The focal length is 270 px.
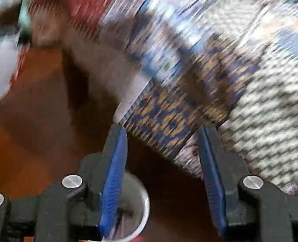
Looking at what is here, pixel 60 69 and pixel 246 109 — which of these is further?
pixel 60 69

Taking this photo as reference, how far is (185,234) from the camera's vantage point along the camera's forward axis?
0.727m

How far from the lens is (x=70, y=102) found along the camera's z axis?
860 millimetres

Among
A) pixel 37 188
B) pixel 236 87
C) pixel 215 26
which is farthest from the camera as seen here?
pixel 37 188

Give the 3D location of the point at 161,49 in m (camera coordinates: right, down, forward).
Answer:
(0.020, -0.122, 0.439)

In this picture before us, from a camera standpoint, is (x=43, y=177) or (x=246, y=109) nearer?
(x=246, y=109)

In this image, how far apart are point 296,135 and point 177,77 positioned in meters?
0.252

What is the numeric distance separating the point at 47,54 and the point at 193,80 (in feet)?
2.431

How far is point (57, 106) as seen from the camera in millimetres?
881

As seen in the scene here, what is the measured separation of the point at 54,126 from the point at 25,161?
157 millimetres

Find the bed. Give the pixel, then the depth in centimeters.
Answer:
[271, 55], 47.3 centimeters

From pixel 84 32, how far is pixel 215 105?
297 millimetres

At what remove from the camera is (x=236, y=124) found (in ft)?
1.457

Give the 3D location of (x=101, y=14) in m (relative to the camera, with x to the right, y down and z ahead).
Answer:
(-0.093, -0.200, 0.471)

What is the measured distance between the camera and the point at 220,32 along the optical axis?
0.489 m

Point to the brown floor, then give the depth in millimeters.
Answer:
(43, 133), 823 millimeters

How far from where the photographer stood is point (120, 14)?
17.86 inches

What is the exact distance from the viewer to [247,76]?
44.7 cm

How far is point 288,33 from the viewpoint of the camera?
52.7cm
